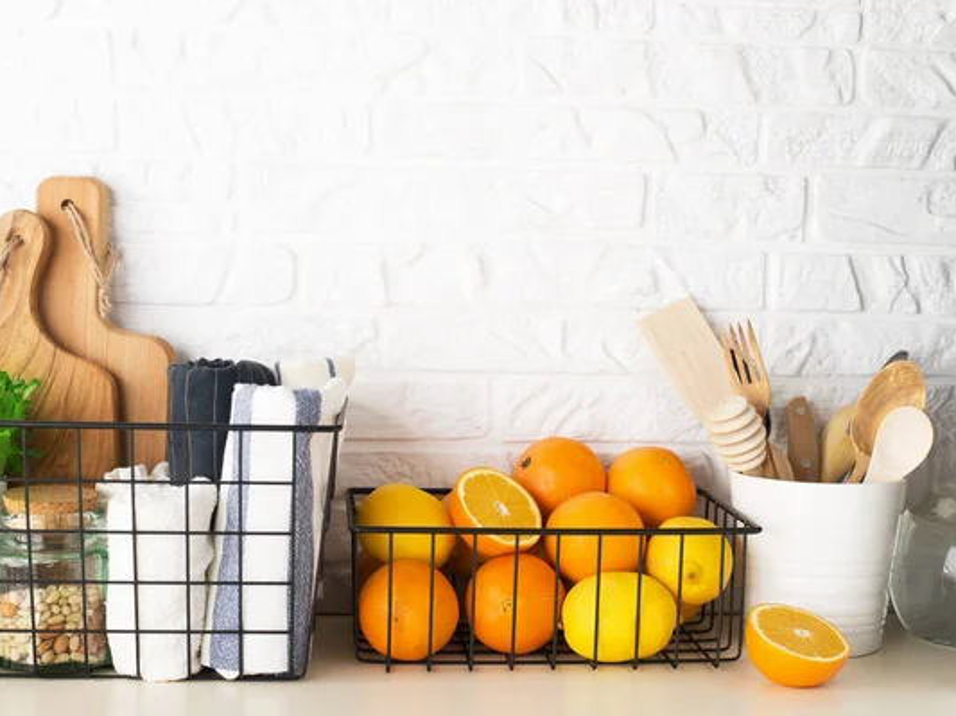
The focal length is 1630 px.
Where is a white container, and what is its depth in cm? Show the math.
Location: (822, 550)
Endpoints: (730, 472), (885, 609)
Apparent span = sqrt((885 - 730)**2 + (609 - 472)**2) = 207 px
Real span ~ 15.1 cm
Distance = focal length * real span / apparent span = 1630 * 15.1 / 207 = 118.9 cm
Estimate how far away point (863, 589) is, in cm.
119.4
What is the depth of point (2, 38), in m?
1.260
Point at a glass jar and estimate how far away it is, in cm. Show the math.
Location: (47, 582)
Endpoints: (43, 672), (52, 487)
Apparent span = sqrt((52 - 43)**2 + (672 - 487)**2) = 185 px
Real span ~ 12.8 cm
Distance = focal length * real span / apparent span = 1630 * 12.8 / 185 = 112.8 cm
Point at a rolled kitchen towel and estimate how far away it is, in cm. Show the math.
Location: (280, 526)
Endpoints: (248, 673), (291, 390)
Apparent span = sqrt((291 - 248)**2 + (673 - 390)**2) = 286 px
Real span ~ 19.5 cm
Distance = focal length * real span / apparent span = 1630 * 19.5 / 286 = 111.1 cm
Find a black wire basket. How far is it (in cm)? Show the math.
Location: (470, 650)
Endpoints: (356, 596), (743, 596)
Apparent span = 743 - 356 = 387 px
Real span ~ 29.1 cm
Distance = focal length * real span / apparent span = 1630 * 29.1 / 387 = 122.6 cm
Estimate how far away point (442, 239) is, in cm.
129.3
